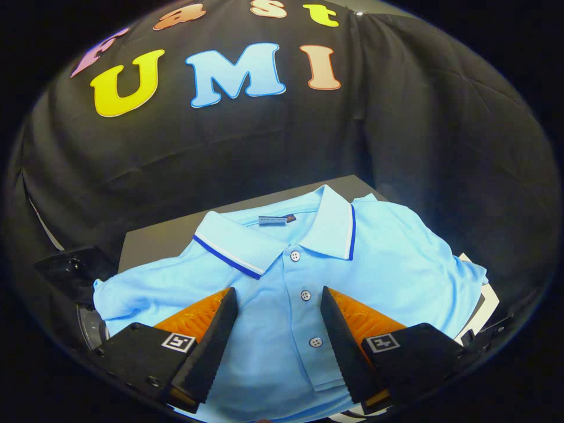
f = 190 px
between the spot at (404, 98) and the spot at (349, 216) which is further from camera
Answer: the spot at (404, 98)
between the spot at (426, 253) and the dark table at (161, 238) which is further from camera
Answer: the dark table at (161, 238)
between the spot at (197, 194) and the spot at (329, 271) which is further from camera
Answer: the spot at (197, 194)
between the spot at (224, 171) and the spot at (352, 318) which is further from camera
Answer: the spot at (224, 171)
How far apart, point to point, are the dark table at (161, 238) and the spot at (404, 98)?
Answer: approx. 98.0 cm
